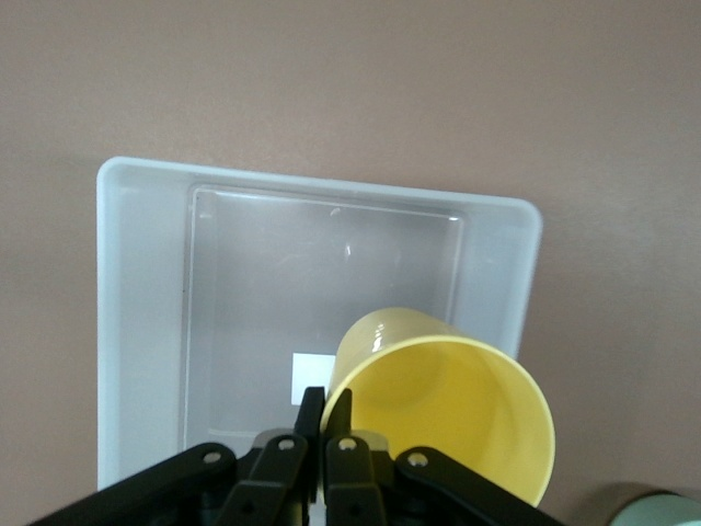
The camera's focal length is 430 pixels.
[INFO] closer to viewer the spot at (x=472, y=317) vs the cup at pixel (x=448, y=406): cup at pixel (x=448, y=406)
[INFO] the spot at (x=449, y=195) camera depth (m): 0.227
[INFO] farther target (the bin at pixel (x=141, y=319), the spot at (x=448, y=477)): bin at pixel (x=141, y=319)
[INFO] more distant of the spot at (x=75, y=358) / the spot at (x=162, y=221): spot at (x=75, y=358)
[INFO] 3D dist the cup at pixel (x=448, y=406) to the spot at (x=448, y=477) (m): 0.096
